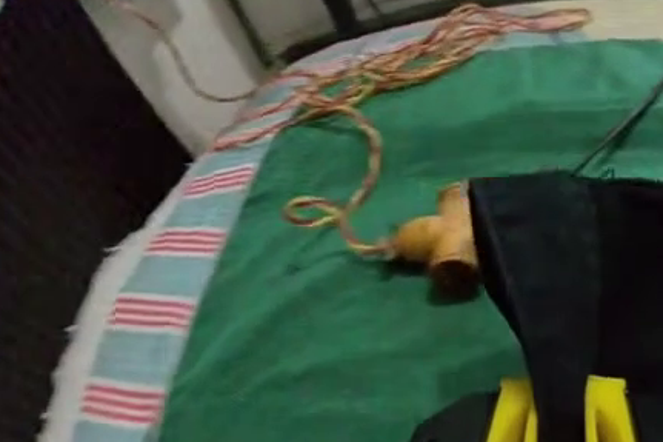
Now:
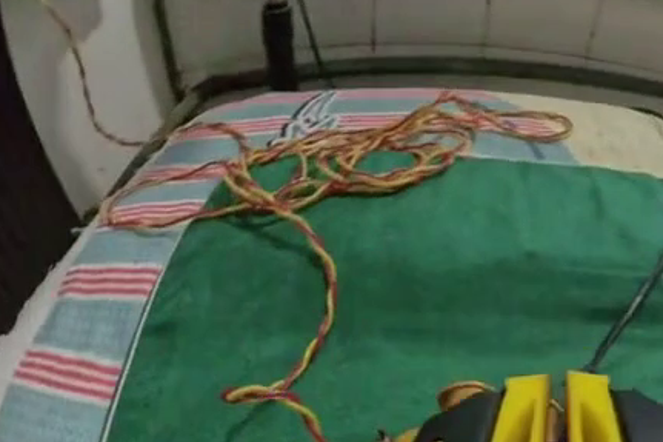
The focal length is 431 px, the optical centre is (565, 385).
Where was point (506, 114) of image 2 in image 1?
[532, 16]
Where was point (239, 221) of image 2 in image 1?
[311, 122]
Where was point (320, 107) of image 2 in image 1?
[377, 41]
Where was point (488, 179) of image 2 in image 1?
[503, 60]
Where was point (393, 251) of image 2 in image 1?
[421, 120]
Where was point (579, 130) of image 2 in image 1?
[599, 17]
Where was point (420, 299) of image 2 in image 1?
[441, 148]
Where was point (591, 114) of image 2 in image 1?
[615, 5]
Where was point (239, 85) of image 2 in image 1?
[317, 45]
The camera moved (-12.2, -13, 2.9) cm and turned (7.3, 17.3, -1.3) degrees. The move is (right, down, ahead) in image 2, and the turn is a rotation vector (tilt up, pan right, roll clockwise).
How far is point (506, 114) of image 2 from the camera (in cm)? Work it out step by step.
Match in image 1: (532, 16)
Lens distortion: too large to triangulate
Depth by eye ~ 53.6 cm
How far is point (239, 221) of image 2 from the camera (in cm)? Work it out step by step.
Match in image 1: (311, 122)
Lens distortion: too large to triangulate
Depth by eye ~ 32.1 cm
